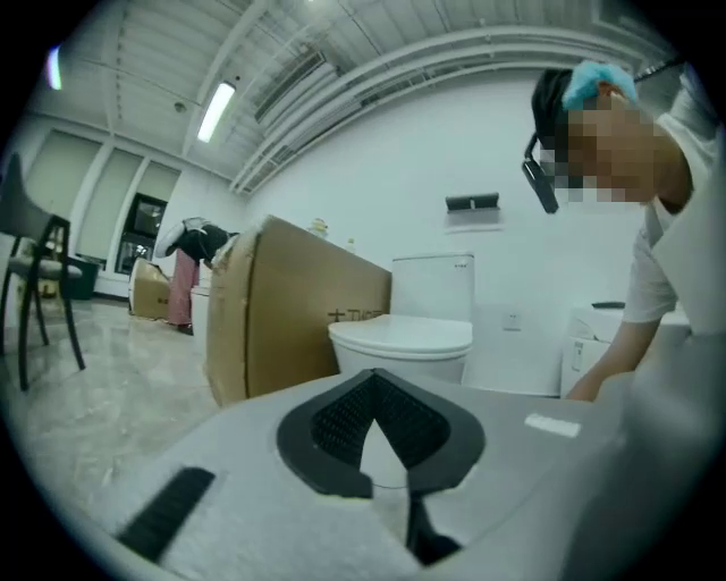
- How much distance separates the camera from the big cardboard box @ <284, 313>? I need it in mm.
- around 376 millimetres
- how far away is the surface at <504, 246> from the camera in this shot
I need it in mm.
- around 751 millimetres
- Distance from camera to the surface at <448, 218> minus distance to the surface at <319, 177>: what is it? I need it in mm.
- around -777 millimetres
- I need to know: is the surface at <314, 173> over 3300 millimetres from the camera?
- no
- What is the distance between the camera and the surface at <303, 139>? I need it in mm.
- around 1895 millimetres
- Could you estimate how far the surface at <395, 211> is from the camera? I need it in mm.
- around 1127 millimetres
